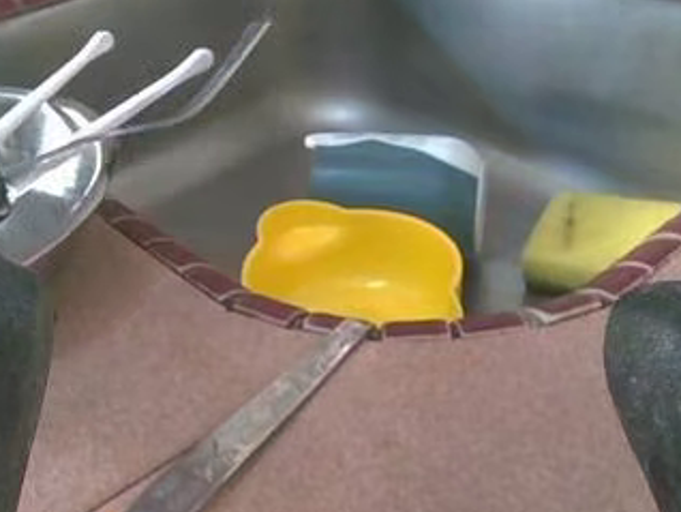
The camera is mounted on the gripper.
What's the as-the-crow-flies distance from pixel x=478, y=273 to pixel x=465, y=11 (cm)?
Estimated: 16.9 cm.
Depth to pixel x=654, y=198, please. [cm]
50.4 cm or so.
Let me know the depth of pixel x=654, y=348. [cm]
Estimated at 8.9 cm.
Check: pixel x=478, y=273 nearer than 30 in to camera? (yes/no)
yes
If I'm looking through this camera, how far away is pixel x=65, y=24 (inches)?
The camera is 20.3 in from pixel x=65, y=24.
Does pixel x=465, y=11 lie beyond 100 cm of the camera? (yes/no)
no
